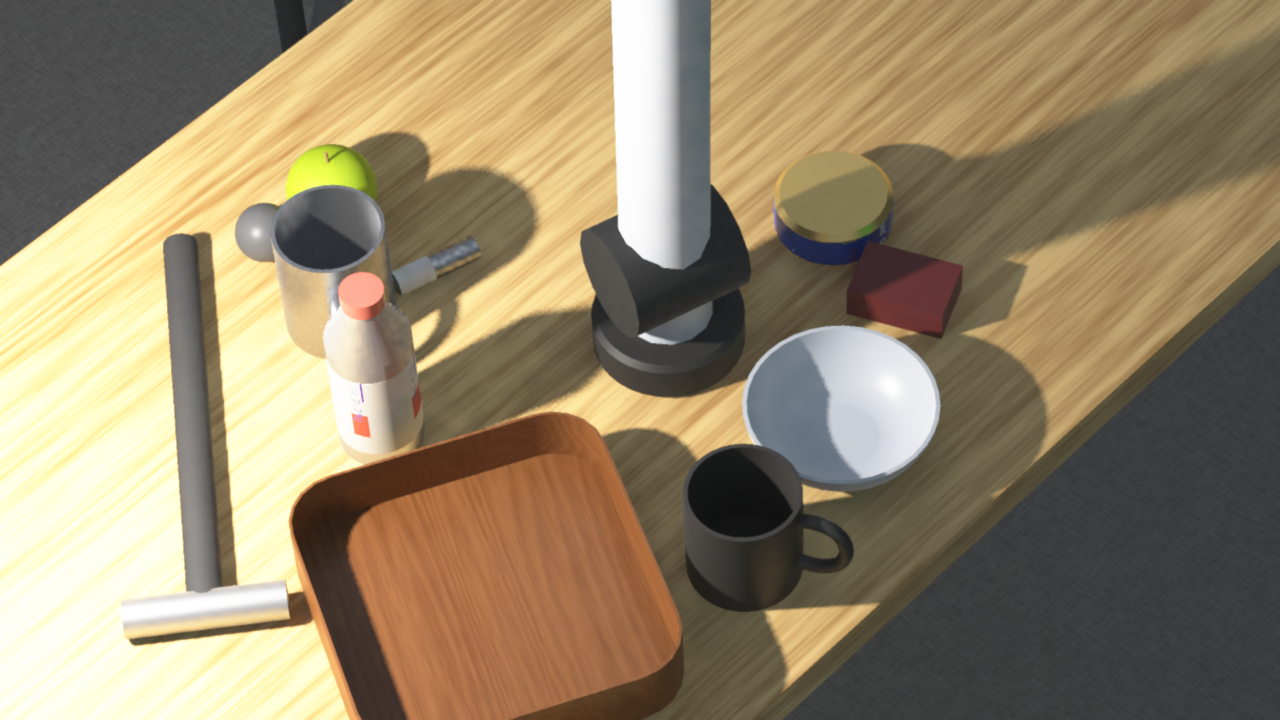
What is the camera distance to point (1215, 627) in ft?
11.82

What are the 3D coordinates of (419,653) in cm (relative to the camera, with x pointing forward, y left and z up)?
(259.6, 14.6, -19.4)

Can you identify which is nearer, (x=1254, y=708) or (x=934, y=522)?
(x=934, y=522)

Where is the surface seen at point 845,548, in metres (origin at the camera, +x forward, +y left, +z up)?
(2.572, -0.135, -0.124)

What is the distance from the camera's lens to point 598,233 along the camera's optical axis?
8.682ft

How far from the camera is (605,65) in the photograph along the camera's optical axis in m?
2.91

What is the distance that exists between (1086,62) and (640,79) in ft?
1.75

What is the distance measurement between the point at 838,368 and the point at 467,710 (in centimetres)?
36.6

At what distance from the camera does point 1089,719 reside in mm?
3546

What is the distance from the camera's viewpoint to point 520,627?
2605 mm

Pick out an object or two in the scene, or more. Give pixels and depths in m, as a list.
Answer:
- can (832,207): 2.775 m
- block (904,289): 2.739 m

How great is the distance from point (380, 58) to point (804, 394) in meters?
0.45

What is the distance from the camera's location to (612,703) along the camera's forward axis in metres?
2.54

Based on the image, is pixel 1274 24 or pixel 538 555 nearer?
pixel 538 555

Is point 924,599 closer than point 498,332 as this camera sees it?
No

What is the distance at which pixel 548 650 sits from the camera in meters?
2.59

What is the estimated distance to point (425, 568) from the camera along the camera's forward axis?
263.7cm

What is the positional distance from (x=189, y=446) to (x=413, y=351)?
0.17 meters
